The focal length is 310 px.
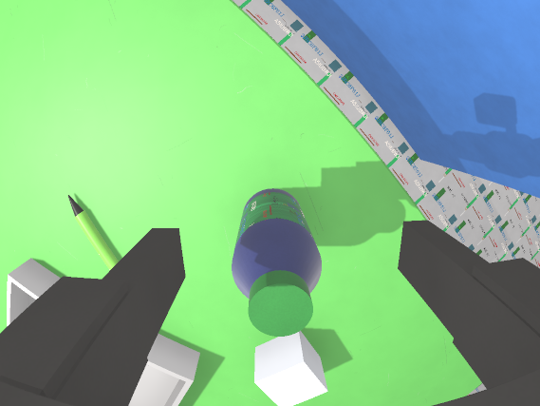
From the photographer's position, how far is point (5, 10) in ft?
0.691

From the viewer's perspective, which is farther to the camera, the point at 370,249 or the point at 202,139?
the point at 370,249

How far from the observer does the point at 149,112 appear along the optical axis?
25.0 cm

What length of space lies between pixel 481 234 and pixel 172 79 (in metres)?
1.465

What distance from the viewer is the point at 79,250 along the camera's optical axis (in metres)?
0.281

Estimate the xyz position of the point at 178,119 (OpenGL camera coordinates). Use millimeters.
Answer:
(-78, 71, -252)

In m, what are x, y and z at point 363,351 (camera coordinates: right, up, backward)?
(0.107, -0.170, -0.319)

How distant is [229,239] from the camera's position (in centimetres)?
28.0

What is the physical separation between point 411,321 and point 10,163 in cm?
48.0

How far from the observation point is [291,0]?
0.895 metres

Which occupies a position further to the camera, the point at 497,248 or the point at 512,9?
the point at 497,248

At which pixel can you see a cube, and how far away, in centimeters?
[288, 370], 25.8 centimeters

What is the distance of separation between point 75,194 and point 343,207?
10.16 inches

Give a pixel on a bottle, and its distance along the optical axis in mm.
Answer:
[276, 262], 152 mm

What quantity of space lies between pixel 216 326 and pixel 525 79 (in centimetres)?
55.8

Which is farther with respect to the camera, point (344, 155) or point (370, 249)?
point (370, 249)

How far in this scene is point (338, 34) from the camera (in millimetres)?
852

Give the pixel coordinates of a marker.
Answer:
(93, 235)

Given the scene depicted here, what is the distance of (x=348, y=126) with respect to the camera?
0.842ft

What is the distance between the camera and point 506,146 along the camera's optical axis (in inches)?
20.73
